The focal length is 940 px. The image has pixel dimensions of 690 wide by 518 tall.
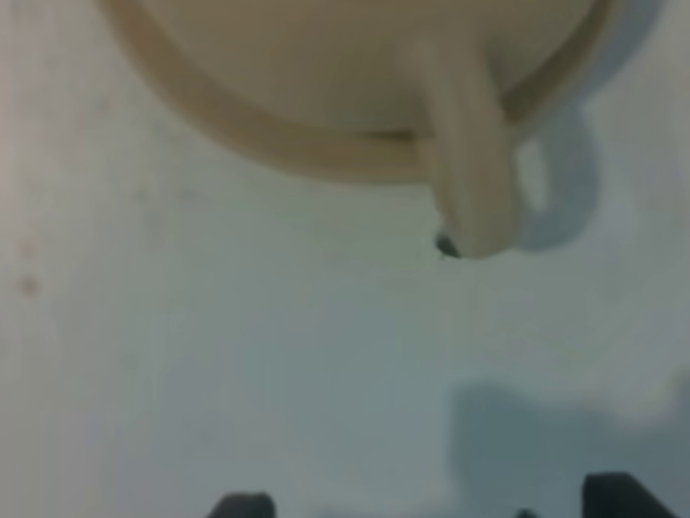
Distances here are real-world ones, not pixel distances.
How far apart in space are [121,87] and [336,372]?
2.94 inches

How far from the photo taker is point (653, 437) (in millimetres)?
207

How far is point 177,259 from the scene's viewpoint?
202 mm

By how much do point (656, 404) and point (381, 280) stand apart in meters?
0.067

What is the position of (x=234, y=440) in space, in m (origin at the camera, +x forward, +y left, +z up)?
(0.204, 0.024, -0.039)

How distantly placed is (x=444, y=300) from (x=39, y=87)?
95 mm

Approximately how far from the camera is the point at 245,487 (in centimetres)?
20.5

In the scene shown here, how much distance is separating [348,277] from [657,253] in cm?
6.8

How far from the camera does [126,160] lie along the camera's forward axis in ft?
0.659

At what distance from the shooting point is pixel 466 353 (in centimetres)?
20.5

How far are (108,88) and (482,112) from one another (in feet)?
0.298

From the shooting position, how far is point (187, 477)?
204 mm

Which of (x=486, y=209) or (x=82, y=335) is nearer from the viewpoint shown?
(x=486, y=209)

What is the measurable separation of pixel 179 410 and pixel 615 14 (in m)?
0.124

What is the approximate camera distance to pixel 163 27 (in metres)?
0.160

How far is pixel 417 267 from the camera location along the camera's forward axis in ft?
0.668

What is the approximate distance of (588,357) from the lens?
0.674 feet

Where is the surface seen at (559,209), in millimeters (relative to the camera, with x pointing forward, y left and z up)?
(204, -46, 11)

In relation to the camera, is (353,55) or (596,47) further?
(596,47)

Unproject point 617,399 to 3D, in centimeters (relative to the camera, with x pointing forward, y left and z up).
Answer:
(20.6, -6.0, -3.1)
